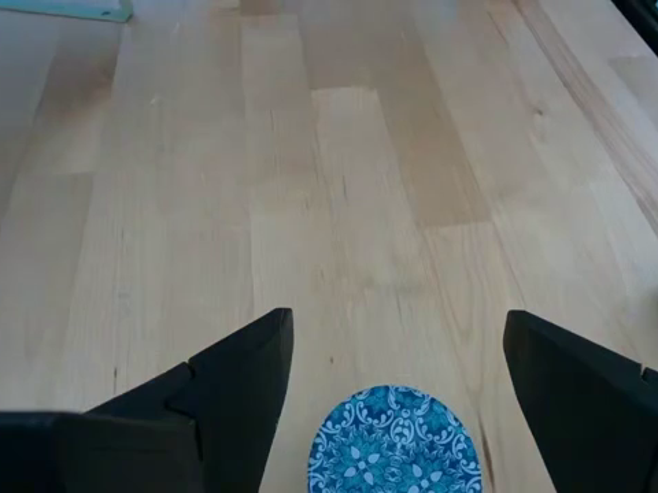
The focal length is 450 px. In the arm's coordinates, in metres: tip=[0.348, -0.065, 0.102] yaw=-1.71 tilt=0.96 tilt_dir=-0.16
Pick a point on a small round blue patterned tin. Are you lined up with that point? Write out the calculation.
Small round blue patterned tin: at (394, 447)
Going straight down, the gripper lands at: (378, 409)
Offset right in the image ≈ 0.006 m
Offset up in the image ≈ -0.013 m
Image right, in the arm's axes = (cos(yaw), sin(yaw)) = (cos(-1.71), sin(-1.71)) = (-0.139, -0.990)
Image up, in the arm's axes = (-sin(yaw), cos(yaw)) = (0.990, -0.139)
Move = offset right * image right + offset up * image up = 0.006 * (-0.139, -0.990) + (-0.013) * (0.990, -0.139) = (-0.014, -0.004) m
Goal = tip + move = (0.348, -0.065) + (-0.014, -0.004) = (0.334, -0.069) m
Length of the move = sqrt((-0.014)^2 + (-0.004)^2) = 0.015 m
Lined up (within 0.02 m)? 0.015 < 0.02, so yes
